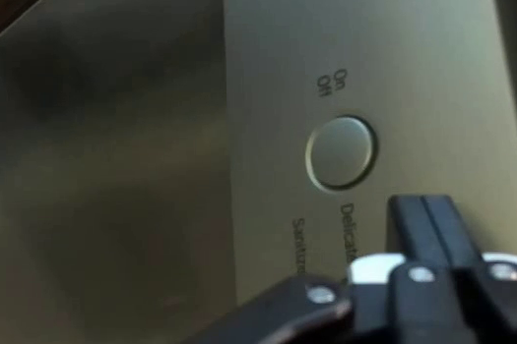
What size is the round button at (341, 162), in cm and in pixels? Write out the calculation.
True size ≈ 2.1 cm
Opposite edges: (337, 117), (344, 191)
Size in the image = √((344 - 337)² + (191 - 117)²) = 74 px
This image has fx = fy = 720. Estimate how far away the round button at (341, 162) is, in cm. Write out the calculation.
Depth = focal length × true size / size in the image = 720 × 2.1 / 74 = 20.4 cm
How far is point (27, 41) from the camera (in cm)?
38.0
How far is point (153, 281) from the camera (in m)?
0.286
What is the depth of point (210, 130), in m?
0.270
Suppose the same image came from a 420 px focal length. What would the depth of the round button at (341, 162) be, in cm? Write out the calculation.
Depth = focal length × true size / size in the image = 420 × 2.1 / 74 = 11.9 cm
